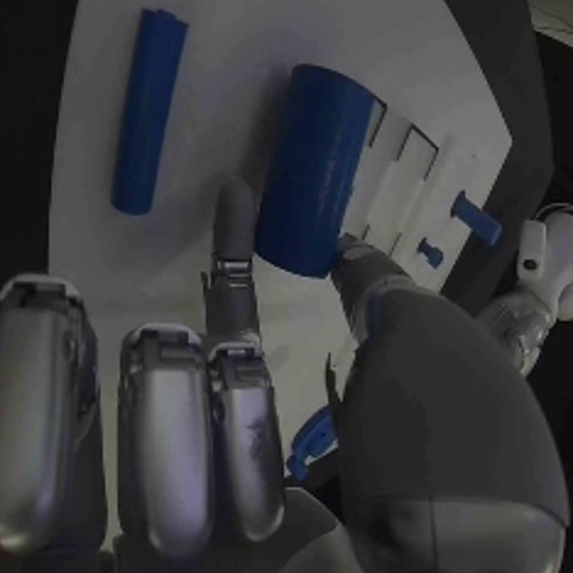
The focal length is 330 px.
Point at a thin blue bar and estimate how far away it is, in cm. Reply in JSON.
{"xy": [150, 111], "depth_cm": 8.8}
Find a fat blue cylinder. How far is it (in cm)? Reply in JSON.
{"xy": [314, 162], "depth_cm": 10.8}
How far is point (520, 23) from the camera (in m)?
0.21
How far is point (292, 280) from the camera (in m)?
0.19
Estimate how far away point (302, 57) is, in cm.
12.2
